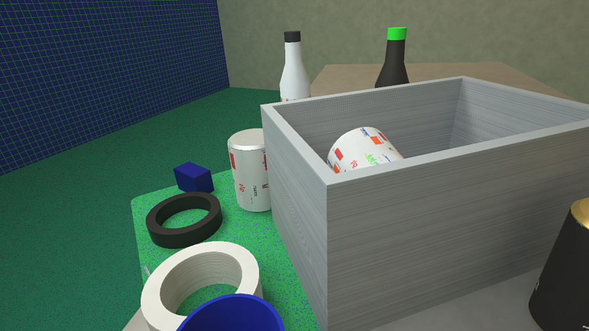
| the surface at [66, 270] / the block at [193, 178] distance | 1232 millimeters |
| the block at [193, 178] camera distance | 484 millimeters |
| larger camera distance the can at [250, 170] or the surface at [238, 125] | The surface at [238, 125] |
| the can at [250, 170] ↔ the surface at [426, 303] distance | 261 millimeters |
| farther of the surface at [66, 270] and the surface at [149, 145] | The surface at [149, 145] |
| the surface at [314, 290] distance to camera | 285 millimeters |
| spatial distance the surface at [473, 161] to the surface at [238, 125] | 2678 millimeters |
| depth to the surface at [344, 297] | 255 millimeters |
